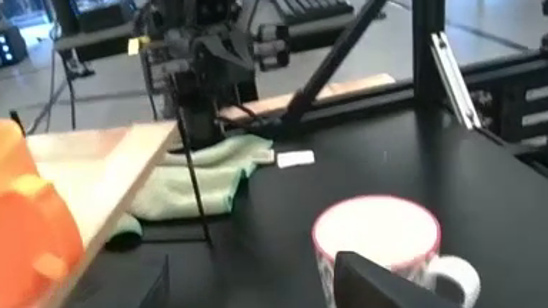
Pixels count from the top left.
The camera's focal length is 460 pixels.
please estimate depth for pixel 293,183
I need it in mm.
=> 620 mm
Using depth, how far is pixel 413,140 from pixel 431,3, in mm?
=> 209 mm
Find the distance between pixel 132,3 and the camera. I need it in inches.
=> 46.0 in
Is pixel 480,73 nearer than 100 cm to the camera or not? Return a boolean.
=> true
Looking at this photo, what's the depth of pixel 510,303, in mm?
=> 393 mm
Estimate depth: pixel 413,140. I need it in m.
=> 0.675 m
